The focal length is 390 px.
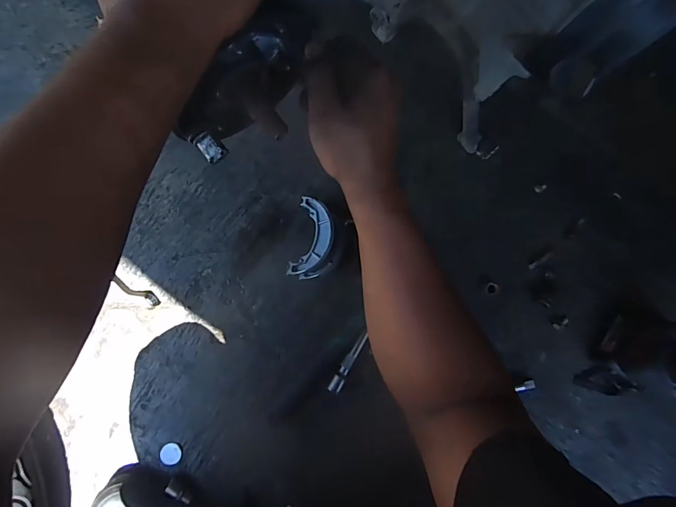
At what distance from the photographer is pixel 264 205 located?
59.7cm

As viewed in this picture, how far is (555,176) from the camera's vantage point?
26.47 inches

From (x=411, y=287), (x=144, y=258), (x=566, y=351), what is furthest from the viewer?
(x=566, y=351)

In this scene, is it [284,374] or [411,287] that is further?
[284,374]

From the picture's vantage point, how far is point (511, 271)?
652mm

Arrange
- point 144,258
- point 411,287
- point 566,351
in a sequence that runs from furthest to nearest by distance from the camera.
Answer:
point 566,351, point 144,258, point 411,287

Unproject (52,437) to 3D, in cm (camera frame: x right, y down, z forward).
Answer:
(-39.0, 24.9, 51.2)

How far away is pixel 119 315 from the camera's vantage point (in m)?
0.553

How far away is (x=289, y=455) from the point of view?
1.853ft

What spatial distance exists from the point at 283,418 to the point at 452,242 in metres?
0.381

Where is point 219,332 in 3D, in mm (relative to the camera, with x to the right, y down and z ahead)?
(-181, 118, 576)

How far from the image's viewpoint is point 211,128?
30.1 centimetres

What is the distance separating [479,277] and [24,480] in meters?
0.680

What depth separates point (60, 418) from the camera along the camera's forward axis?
0.527m

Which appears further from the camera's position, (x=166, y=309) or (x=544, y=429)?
(x=544, y=429)

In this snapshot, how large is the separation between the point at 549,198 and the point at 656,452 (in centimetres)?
43.7

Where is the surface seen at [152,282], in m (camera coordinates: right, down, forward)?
(-0.280, 0.043, 0.563)

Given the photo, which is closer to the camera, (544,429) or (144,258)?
(144,258)

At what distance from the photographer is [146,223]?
567mm

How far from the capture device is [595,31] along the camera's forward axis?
1.137 ft

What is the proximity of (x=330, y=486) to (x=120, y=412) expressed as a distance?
1.043 ft

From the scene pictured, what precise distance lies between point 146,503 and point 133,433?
9.0 cm

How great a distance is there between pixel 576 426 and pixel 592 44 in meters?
0.566
